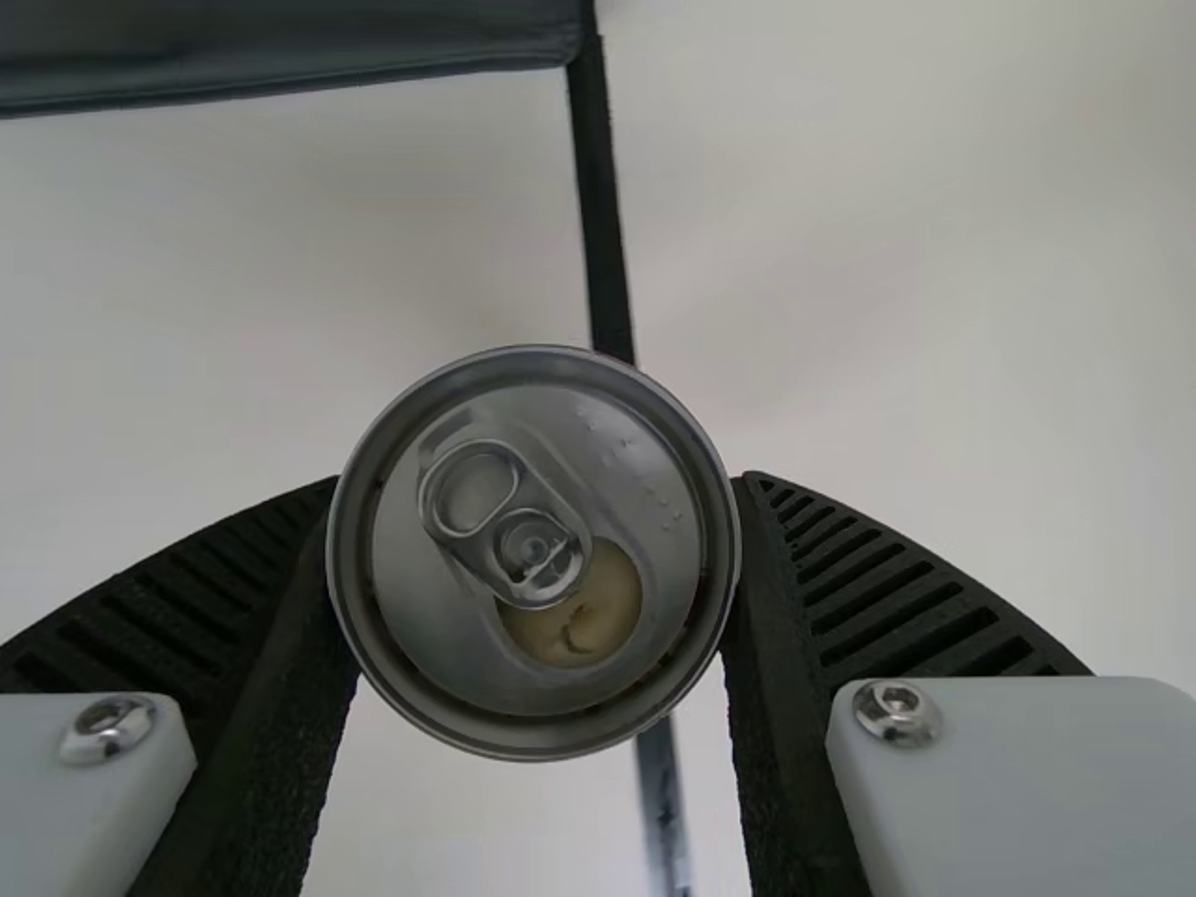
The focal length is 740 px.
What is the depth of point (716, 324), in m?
0.329
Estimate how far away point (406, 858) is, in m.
0.313
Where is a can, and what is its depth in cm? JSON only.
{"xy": [533, 522], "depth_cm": 9.4}
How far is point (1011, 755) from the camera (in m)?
0.060
